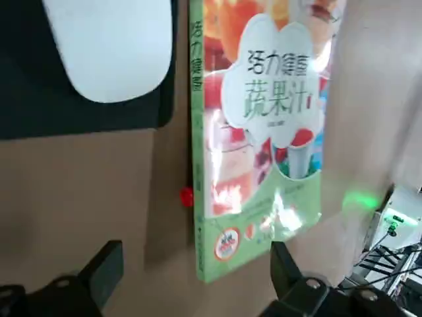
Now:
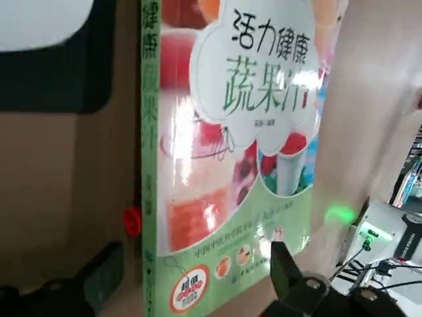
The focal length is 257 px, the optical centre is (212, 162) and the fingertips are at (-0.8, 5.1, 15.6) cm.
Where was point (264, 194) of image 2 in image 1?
[279, 177]
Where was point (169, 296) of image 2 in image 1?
[213, 247]
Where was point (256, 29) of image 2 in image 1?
[265, 59]
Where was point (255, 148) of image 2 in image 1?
[269, 142]
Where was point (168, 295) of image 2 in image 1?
[212, 246]
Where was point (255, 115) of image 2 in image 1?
[268, 119]
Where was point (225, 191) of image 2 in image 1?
[248, 175]
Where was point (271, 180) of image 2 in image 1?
[284, 166]
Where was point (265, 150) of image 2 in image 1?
[277, 144]
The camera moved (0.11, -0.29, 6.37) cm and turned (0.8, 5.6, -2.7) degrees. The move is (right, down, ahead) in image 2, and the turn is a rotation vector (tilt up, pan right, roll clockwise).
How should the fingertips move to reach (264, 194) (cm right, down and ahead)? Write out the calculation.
Same point in image 1: (279, 177)
Lens distortion: small
Corrected for the turn = (279, 177) rotated by (-0.8, -5.6, 2.7) degrees = (252, 183)
Shift in x = 252 - 264 = -12 px
Pixels from centre = 252 - 212 = 40 px
Depth = (focal length * move right - pixels from centre * move ahead) / shift = (257 * 0.11 - 40 * 6.37) / (-12) = (28.27 - 254.8) / (-12) = -226.53 / (-12) = 18.9 cm
Right of the camera = (x - centre x) * depth / focal length = (264 - 212) * 18.9 / 257 = 3.8 cm
Down from the camera = (y - centre y) * depth / focal length = (194 - 162) * 18.9 / 257 = 2.4 cm
From the fingertips = (right, down, depth) - fingertips = (3.8, 2.4, 18.9) - (-0.8, 5.1, 15.6) = (4.6, -2.7, 3.3) cm
Between the fingers? no
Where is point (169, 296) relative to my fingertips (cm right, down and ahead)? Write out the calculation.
Same point in image 1: (213, 247)
Lens distortion: small
Corrected for the turn = (213, 247) rotated by (-0.8, -5.6, 2.7) degrees = (184, 251)
Shift in y = 251 - 296 = -45 px
Pixels from centre = 251 - 162 = 89 px
Depth = (focal length * move down - pixels from centre * move ahead) / shift = (257 * (-0.29) - 89 * 6.37) / (-45) = (-74.53 - 566.93) / (-45) = -641.46 / (-45) = 14.3 cm
Right of the camera = (x - centre x) * depth / focal length = (169 - 212) * 14.3 / 257 = -2.4 cm
Down from the camera = (y - centre y) * depth / focal length = (296 - 162) * 14.3 / 257 = 7.5 cm
From the fingertips = (right, down, depth) - fingertips = (-2.4, 7.5, 14.3) - (-0.8, 5.1, 15.6) = (-1.6, 2.4, -1.3) cm
Between the fingers? no
